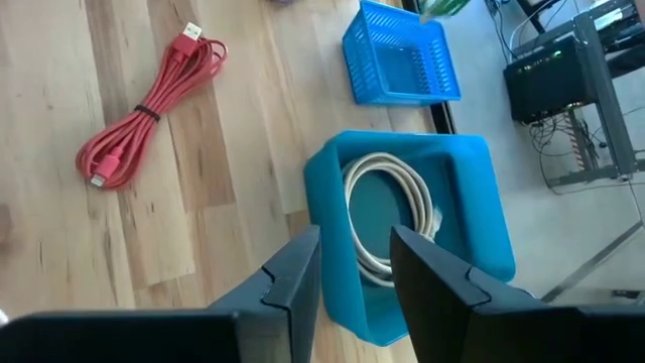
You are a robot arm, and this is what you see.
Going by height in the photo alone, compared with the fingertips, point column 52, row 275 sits lower.
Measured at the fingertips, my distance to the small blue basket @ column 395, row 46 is 40.5 centimeters.
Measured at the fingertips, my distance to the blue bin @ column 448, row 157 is 37.6 centimeters.
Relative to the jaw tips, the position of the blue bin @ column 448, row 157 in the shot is higher.
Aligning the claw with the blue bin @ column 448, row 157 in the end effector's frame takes 15.3 centimeters to the right and 7.3 centimeters down.
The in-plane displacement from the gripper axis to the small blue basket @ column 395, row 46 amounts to 8.0 centimeters to the right and 7.0 centimeters up.
